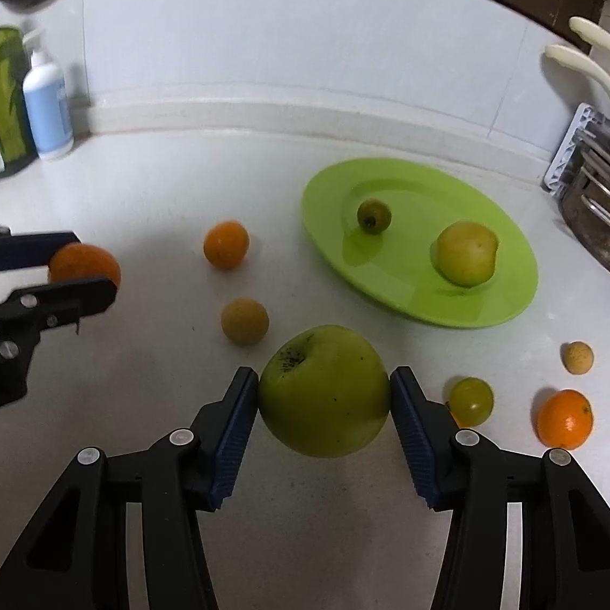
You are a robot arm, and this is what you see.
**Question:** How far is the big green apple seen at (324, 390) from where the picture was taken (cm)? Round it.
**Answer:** 10 cm.

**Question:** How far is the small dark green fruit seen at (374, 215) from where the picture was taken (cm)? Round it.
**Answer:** 26 cm.

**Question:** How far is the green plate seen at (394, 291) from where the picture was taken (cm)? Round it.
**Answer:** 22 cm.

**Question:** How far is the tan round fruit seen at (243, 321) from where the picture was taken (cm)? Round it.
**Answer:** 18 cm.

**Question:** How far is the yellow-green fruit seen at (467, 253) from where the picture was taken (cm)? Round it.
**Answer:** 22 cm.

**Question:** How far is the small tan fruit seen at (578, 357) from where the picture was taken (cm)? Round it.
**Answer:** 20 cm.

